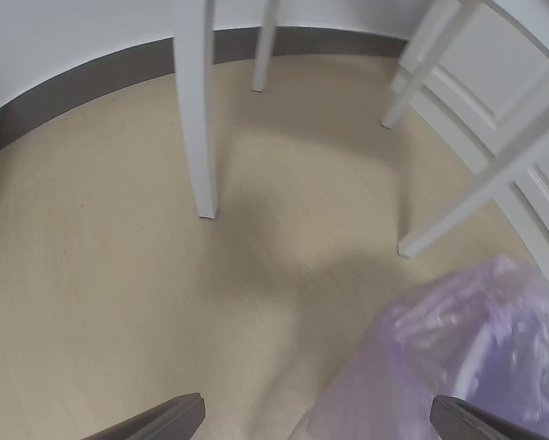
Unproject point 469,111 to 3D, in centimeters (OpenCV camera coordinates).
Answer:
(48.5, -31.2, 52.7)

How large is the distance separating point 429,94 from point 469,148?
194 mm

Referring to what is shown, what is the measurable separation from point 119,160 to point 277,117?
0.314m

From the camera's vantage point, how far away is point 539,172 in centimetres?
40.3

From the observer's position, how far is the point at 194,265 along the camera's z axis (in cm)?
33.8

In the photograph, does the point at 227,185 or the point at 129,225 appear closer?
the point at 129,225

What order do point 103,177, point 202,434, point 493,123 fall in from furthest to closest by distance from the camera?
point 493,123, point 103,177, point 202,434

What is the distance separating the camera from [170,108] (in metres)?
0.511

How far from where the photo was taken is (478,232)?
1.523ft

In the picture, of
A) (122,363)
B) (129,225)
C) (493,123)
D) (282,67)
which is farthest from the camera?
(282,67)

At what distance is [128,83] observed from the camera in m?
0.544

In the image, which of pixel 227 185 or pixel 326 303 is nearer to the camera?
pixel 326 303

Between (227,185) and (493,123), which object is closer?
(227,185)

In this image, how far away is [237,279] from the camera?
33.4cm

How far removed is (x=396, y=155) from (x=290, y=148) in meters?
0.247

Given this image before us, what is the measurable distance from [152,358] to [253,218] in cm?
24.0

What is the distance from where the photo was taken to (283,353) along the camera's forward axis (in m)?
0.286

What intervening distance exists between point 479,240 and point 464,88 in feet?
1.316

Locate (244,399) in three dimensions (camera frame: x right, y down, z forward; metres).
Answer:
(-0.043, 0.209, 0.251)

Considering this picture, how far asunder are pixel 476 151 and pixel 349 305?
0.581 meters

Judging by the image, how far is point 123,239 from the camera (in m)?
0.346

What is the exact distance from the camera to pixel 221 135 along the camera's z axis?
0.478m

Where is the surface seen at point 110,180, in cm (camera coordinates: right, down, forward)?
(-27.7, -7.7, 40.0)
